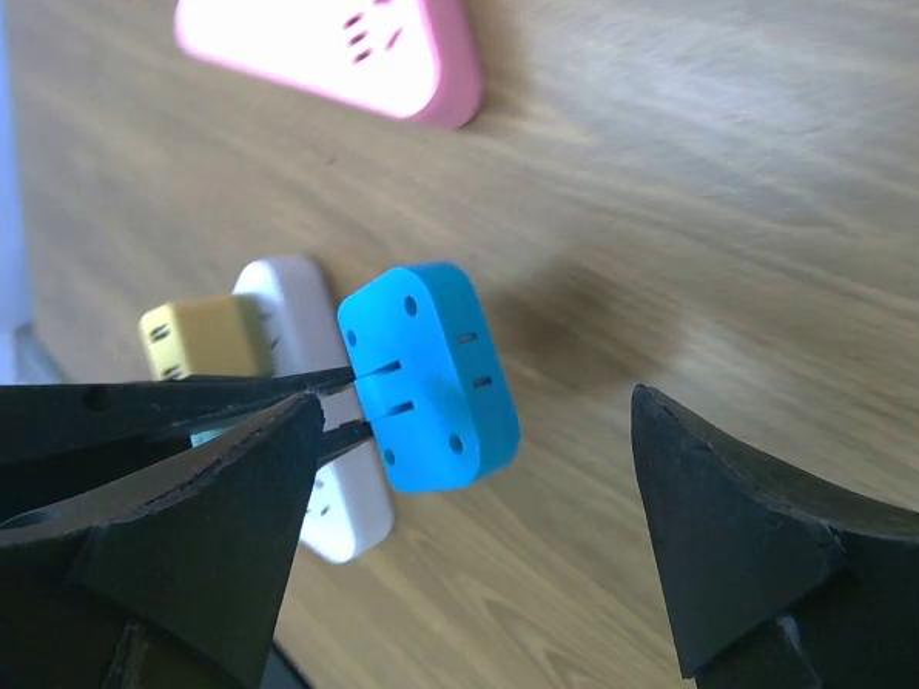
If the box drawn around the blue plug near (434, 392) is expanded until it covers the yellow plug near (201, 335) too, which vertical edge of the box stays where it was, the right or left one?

right

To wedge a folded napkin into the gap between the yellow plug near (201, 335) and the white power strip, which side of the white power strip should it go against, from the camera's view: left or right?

left

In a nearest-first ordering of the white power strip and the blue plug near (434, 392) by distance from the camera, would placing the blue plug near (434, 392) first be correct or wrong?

correct

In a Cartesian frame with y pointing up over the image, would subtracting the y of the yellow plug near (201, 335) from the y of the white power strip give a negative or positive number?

negative

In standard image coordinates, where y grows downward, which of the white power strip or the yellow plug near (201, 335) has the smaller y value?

the yellow plug

